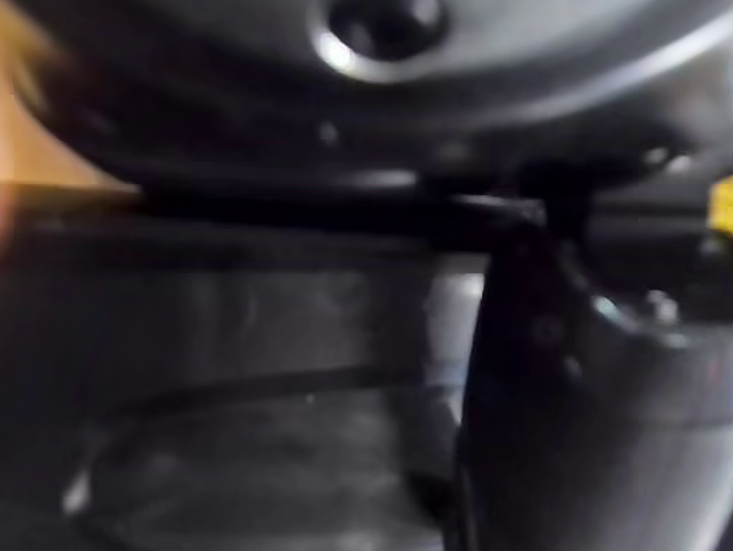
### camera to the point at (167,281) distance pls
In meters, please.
0.082

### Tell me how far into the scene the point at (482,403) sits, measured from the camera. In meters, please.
0.066

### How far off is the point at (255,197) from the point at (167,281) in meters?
0.027

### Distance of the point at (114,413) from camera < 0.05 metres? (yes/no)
No

